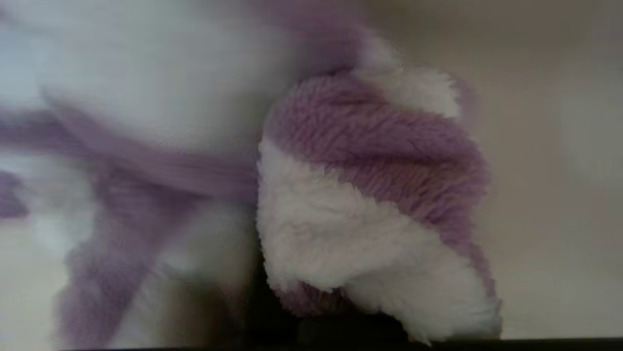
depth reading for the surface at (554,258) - 93 mm
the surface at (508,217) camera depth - 92 mm
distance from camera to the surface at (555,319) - 99 mm
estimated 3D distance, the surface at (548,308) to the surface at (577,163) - 48 mm
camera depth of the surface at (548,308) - 98 mm
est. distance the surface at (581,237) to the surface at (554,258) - 9 mm
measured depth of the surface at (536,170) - 86 mm
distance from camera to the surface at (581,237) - 90 mm
